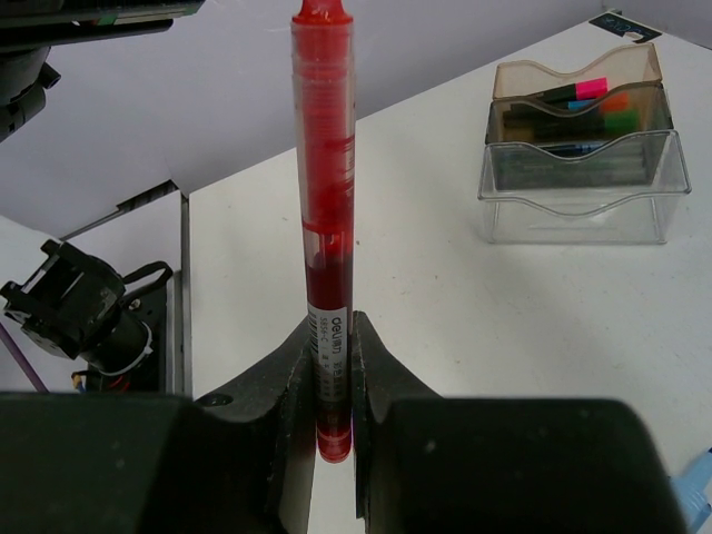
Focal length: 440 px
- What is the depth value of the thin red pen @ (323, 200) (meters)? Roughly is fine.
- Around 0.08 m
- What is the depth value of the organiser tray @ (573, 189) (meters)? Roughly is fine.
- Around 0.45 m
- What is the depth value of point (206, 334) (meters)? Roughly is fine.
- Around 0.47 m
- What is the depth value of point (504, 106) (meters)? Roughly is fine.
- Around 0.49 m
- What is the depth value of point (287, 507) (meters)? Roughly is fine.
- Around 0.07 m
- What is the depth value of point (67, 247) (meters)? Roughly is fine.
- Around 0.37 m
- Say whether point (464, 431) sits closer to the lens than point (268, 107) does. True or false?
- True
